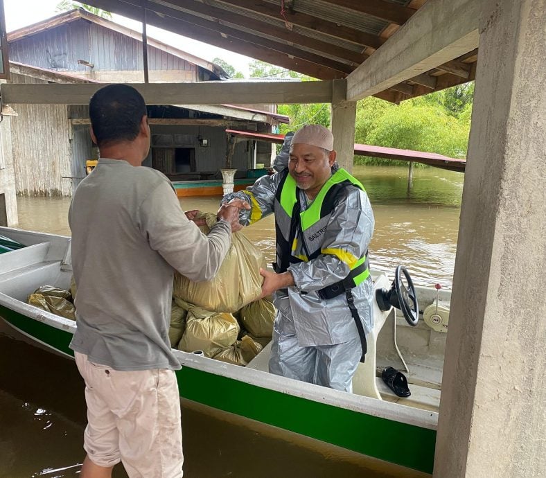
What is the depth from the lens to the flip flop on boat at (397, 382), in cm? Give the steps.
Edge pixels: (384, 367), (410, 396)
Physical span across the line of sight ≈ 31.3 cm
Span in pixels = √((410 − 384)² + (396 − 367)²) = 39 px
Focal length ≈ 440 px
Depth = focal length × physical span / span in pixels = 440 × 31.3 / 39 = 353.1 cm
